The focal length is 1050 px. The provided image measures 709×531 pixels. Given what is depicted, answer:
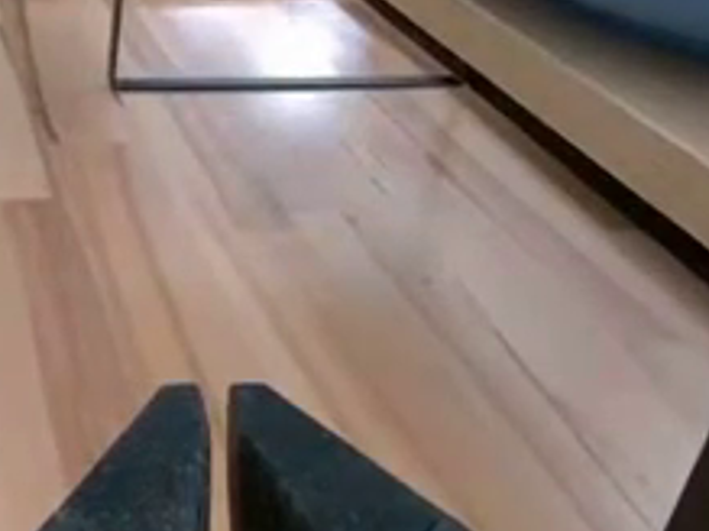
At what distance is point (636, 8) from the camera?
207mm

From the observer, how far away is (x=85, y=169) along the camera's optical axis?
44.6 centimetres

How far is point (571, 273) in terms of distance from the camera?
17.73 inches

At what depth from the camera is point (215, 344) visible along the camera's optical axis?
1.168 feet

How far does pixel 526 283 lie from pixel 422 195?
73 mm

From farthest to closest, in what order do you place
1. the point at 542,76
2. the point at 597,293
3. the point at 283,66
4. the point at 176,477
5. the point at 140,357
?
the point at 283,66, the point at 597,293, the point at 140,357, the point at 542,76, the point at 176,477

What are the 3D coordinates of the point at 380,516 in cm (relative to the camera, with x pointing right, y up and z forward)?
(0.1, -1.8, 7.7)

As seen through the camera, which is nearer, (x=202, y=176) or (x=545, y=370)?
(x=545, y=370)

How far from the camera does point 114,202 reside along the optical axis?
42.6 centimetres

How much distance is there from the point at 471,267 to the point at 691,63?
0.767 ft

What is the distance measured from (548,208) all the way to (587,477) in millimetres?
183

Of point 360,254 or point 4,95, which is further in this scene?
point 4,95

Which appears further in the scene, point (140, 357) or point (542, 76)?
point (140, 357)

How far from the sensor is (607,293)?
1.452ft

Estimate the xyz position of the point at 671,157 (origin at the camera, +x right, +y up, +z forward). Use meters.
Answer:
(0.049, 0.017, 0.180)

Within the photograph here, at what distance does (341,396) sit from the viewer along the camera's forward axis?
0.35 m

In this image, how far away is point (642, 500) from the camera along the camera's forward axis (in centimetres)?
33.5

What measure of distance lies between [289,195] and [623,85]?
27.7 centimetres

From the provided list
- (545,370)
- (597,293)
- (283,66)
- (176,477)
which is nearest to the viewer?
(176,477)

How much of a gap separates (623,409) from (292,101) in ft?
0.83

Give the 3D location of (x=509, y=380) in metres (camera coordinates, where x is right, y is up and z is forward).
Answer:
(0.050, -0.039, 0.376)

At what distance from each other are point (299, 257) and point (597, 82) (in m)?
0.23

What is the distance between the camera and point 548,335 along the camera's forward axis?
1.334 ft
